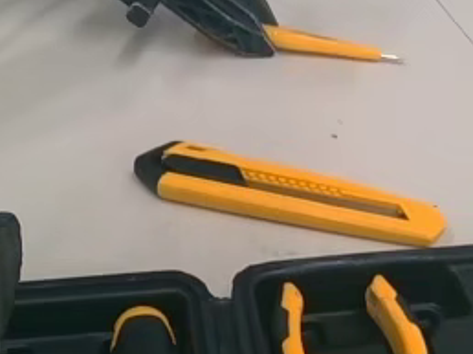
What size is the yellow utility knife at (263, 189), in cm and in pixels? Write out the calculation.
True size ≈ 14.1 cm
Edges: (137, 162), (443, 228)
Apparent size = sqrt((443 - 137)^2 + (228 - 162)^2) = 313 px
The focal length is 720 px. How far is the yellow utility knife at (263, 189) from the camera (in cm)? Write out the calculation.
Depth = focal length * true size / apparent size = 720 * 14.1 / 313 = 32.4 cm
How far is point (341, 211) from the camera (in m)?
0.318
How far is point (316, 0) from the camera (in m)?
0.471
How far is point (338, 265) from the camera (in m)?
0.271
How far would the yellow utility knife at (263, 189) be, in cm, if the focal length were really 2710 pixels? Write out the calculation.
Depth = focal length * true size / apparent size = 2710 * 14.1 / 313 = 122.1 cm
